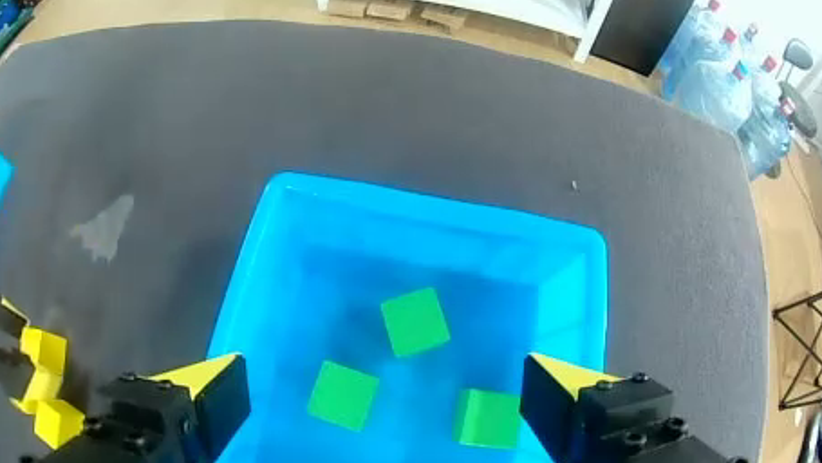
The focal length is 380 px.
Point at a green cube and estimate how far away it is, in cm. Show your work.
Position in the image: (416, 324)
Edge pixels: (387, 331), (442, 314)
Apparent size = √((442 - 387)² + (331 - 314)²) = 58 px
Actual size ≈ 2.9 cm
Depth = focal length × actual size / apparent size = 380 × 2.9 / 58 = 19.0 cm
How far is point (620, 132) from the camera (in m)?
0.282
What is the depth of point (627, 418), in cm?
6.6
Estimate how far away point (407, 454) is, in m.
0.186
